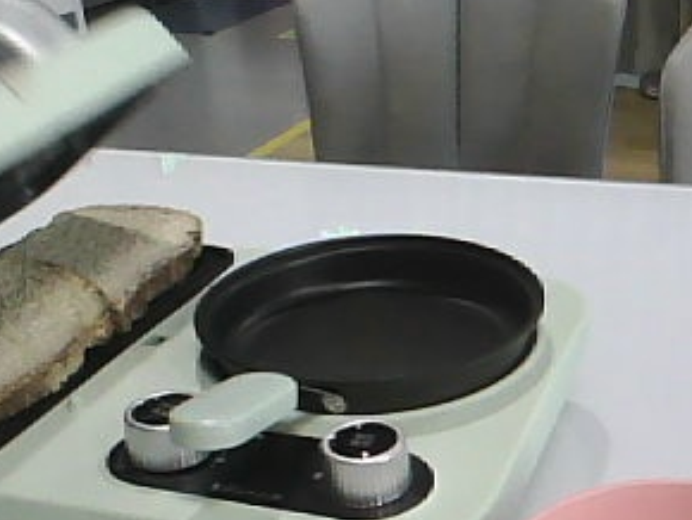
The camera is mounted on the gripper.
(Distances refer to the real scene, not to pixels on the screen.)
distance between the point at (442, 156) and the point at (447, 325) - 135 cm
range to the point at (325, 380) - 48 cm
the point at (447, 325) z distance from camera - 57 cm
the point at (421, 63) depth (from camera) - 186 cm
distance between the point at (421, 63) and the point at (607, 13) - 32 cm
